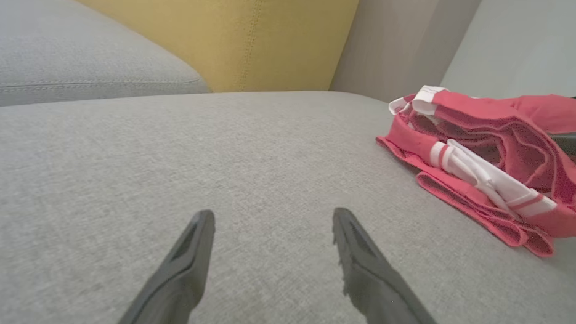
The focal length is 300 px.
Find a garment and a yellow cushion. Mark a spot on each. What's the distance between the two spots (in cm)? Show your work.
Garment: at (496, 167), depth ~ 21.3 cm
Yellow cushion: at (250, 15), depth ~ 52.3 cm
Difference in the image plane ~ 35.5 cm
Depth difference = 52.3 - 21.3 = 31.0 cm
Total distance = sqrt(difference in the image plane**2 + depth difference**2) = sqrt(35.5**2 + 31.0**2) = 47.1 cm
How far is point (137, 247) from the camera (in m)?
0.124
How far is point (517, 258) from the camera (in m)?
0.202
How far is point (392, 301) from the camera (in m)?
0.068
